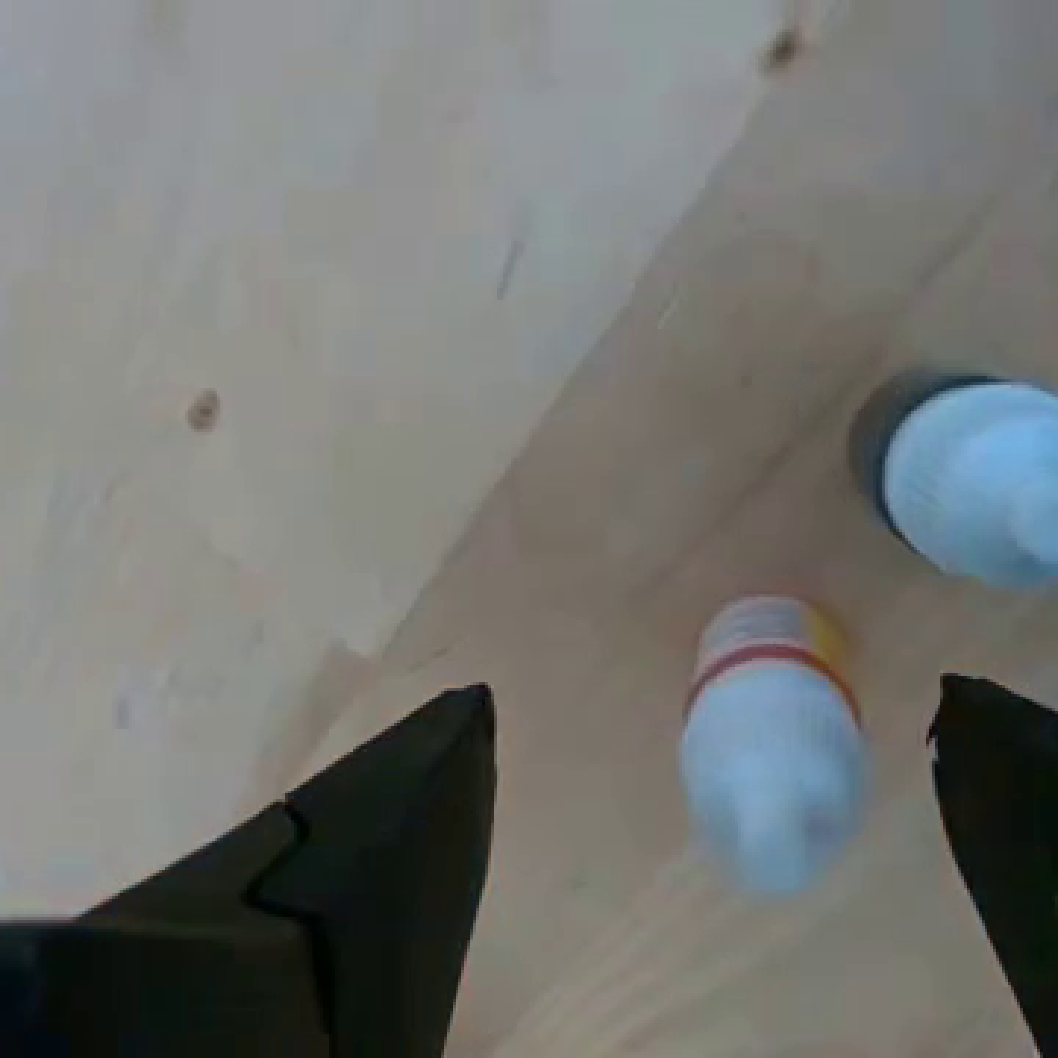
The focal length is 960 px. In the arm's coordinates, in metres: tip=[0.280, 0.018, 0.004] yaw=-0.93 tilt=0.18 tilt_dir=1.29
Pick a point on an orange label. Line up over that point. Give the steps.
Orange label: pixel (815, 636)
Going straight down, the gripper lands at: (707, 704)
Error right in the picture ≈ 0.012 m
Error up in the picture ≈ 0.008 m
Picture right, in the arm's axes = (cos(yaw), sin(yaw)) = (cos(-0.93), sin(-0.93)) = (0.598, -0.802)
Picture up, in the arm's axes = (-sin(yaw), cos(yaw)) = (0.802, 0.598)
Move = error right * picture right + error up * picture up = 0.012 * (0.598, -0.802) + 0.008 * (0.802, 0.598) = (0.014, -0.005) m
Goal = tip + move = (0.280, 0.018) + (0.014, -0.005) = (0.294, 0.013) m
Length of the move = sqrt(0.014^2 + (-0.005)^2) = 0.015 m
Lined up before moving (within 0.02 m)? 0.015 < 0.02, so yes
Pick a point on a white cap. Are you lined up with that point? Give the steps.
White cap: pixel (1000, 480)
Going straight down, the gripper lands at: (707, 704)
Error right in the picture ≈ 0.022 m
Error up in the picture ≈ 0.031 m
Picture right, in the arm's axes = (cos(yaw), sin(yaw)) = (cos(-0.93), sin(-0.93)) = (0.598, -0.802)
Picture up, in the arm's axes = (-sin(yaw), cos(yaw)) = (0.802, 0.598)
Move = error right * picture right + error up * picture up = 0.022 * (0.598, -0.802) + 0.031 * (0.802, 0.598) = (0.038, 0.001) m
Goal = tip + move = (0.280, 0.018) + (0.038, 0.001) = (0.318, 0.019) m
Length of the move = sqrt(0.038^2 + 0.001^2) = 0.038 m
Lined up (within 0.02 m)? 0.038 >= 0.02, so no
